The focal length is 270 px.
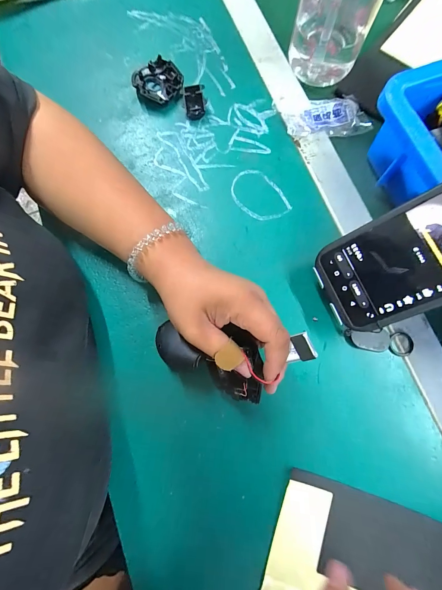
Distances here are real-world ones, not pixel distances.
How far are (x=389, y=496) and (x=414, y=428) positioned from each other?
6.3 centimetres

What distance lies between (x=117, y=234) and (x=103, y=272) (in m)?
0.071

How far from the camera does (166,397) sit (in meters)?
0.258

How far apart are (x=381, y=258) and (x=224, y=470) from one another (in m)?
0.231

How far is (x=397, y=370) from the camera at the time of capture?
0.260m

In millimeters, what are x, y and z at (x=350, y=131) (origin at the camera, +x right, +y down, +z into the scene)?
(154, -194, 321)

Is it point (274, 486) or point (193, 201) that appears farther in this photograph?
point (193, 201)

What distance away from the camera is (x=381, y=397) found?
0.255 m

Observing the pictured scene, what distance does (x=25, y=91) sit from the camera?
23.5cm

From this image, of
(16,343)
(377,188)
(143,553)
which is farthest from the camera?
(377,188)

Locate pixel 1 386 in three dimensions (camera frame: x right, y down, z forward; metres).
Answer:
(-0.132, 0.055, 0.163)

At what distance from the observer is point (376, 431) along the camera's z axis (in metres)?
0.248

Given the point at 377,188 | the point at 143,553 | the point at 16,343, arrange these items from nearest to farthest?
1. the point at 16,343
2. the point at 143,553
3. the point at 377,188

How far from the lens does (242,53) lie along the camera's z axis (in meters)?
0.334

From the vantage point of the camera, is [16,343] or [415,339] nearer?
[16,343]

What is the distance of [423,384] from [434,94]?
28.6 cm

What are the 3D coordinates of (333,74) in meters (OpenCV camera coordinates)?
(0.139, -0.273, 0.336)

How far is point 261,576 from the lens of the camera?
22.5cm

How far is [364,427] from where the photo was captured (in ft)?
0.816

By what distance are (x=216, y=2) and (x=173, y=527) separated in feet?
1.937

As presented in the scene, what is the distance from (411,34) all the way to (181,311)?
514 mm

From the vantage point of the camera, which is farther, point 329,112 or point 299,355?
point 329,112

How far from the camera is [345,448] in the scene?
0.245 meters
